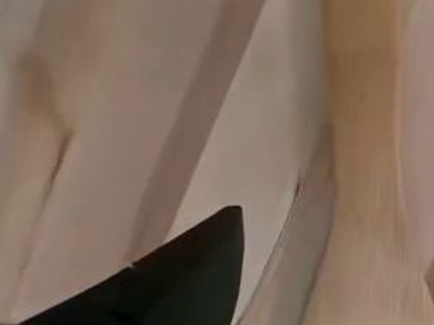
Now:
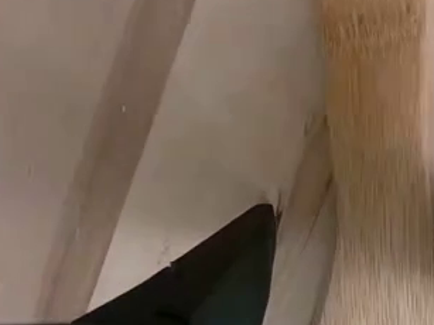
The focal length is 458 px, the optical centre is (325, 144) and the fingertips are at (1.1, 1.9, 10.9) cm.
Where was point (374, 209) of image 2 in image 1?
[362, 188]
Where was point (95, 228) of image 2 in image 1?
[174, 184]
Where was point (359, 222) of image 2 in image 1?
[350, 197]
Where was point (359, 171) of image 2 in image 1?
[352, 161]
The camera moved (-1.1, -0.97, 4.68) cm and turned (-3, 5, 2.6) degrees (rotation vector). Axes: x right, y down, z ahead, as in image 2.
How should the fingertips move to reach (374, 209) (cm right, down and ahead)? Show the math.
In image 1: (362, 188)
Lens distortion: small
Corrected for the turn = (362, 188) rotated by (3, -5, -2.6) degrees = (323, 163)
Parallax in x = 323 − 374 = -51 px
Pixels from centre = 323 − 325 = -2 px
Depth = (focal length × move right − pixels from centre × move ahead) ÷ parallax = (458 × (-1.1) − (-2) × 4.68) ÷ (-51) = (-503.8 − (-9.36)) ÷ (-51) = -494.44 ÷ (-51) = 9.7 cm
Right of the camera = (x − centre x) × depth ÷ focal length = (374 − 325) × 9.7 ÷ 458 = 1.0 cm
Down from the camera = (y − centre y) × depth ÷ focal length = (209 − 144) × 9.7 ÷ 458 = 1.4 cm
Offset = (right, down, depth) − fingertips = (1.0, 1.4, 9.7) − (1.1, 1.9, 10.9) = (-0.1, -0.5, -1.2) cm
Between the fingers? yes
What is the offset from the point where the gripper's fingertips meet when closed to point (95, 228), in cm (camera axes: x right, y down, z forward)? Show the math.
In image 1: (174, 184)
Lens distortion: small
Corrected for the turn = (174, 184) rotated by (3, -5, -2.6) degrees = (130, 169)
Parallax in y = 169 − 228 = -59 px
Pixels from centre = 169 − 144 = 25 px
Depth = (focal length × move down − pixels from centre × move ahead) ÷ parallax = (458 × (-0.97) − 25 × 4.68) ÷ (-59) = (-444.26 − 117) ÷ (-59) = -561.26 ÷ (-59) = 9.5 cm
Right of the camera = (x − centre x) × depth ÷ focal length = (95 − 325) × 9.5 ÷ 458 = -4.8 cm
Down from the camera = (y − centre y) × depth ÷ focal length = (228 − 144) × 9.5 ÷ 458 = 1.7 cm
Offset = (right, down, depth) − fingertips = (-4.8, 1.7, 9.5) − (1.1, 1.9, 10.9) = (-5.9, -0.2, -1.4) cm
Between the fingers? no
